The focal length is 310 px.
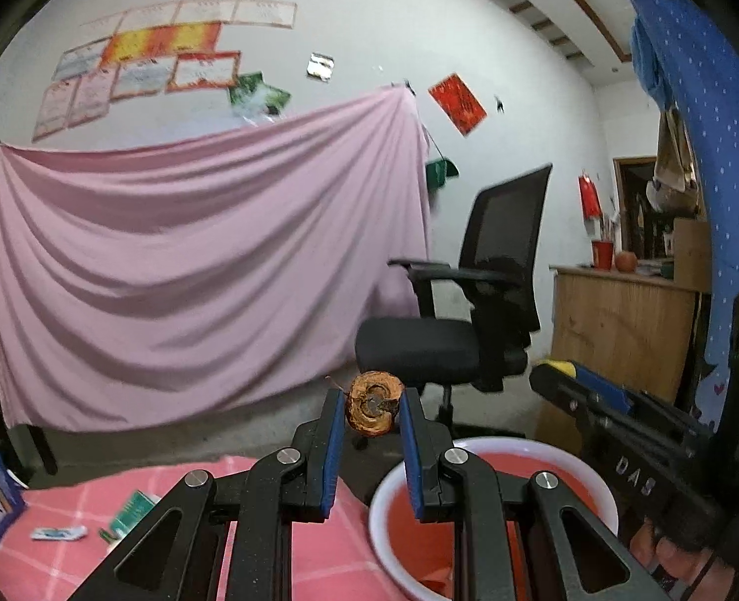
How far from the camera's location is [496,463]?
340 mm

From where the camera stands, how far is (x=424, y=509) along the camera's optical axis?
0.060 metres

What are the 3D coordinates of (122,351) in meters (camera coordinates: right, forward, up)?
(-0.784, 0.714, -0.145)

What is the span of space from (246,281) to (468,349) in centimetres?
70.2

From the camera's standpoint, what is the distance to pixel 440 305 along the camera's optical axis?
1346mm

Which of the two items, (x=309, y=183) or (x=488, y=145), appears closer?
(x=309, y=183)

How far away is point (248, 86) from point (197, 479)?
1.257 m

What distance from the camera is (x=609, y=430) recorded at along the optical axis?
0.080m

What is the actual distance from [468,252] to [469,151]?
74.2cm

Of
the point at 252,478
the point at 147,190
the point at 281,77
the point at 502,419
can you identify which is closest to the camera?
the point at 252,478

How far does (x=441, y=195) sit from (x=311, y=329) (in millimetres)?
841

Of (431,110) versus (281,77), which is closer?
(281,77)

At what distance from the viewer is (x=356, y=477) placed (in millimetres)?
906

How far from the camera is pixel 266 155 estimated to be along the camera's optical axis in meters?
0.916

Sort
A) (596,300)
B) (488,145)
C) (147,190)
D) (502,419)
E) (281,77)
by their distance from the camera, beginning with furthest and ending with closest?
(488,145) → (502,419) → (281,77) → (147,190) → (596,300)

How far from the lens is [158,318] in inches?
31.19

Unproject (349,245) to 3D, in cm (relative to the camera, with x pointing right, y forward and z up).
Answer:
(-7.1, 107.3, 19.8)

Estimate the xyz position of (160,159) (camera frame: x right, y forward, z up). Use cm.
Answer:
(-67.4, 73.5, 47.0)

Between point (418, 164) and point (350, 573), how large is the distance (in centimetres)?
128.0

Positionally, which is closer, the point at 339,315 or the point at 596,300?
the point at 596,300

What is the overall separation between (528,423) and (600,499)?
1.058 m

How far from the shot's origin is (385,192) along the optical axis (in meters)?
1.124

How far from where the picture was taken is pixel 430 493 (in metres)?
0.063
